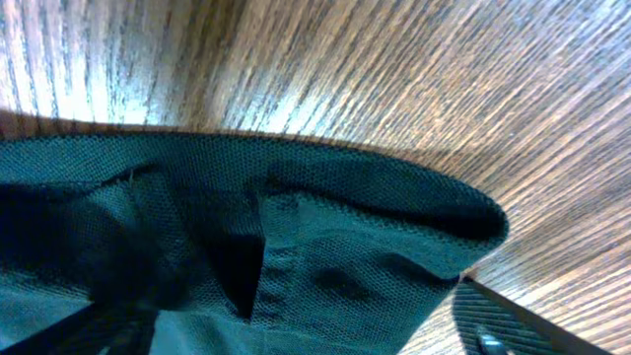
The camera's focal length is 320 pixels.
| horizontal and vertical end effector correction for the dark green garment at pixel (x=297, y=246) | 0.004 metres to the left; 0.022 metres up |
| the dark green garment depth (from camera) | 0.080 metres |
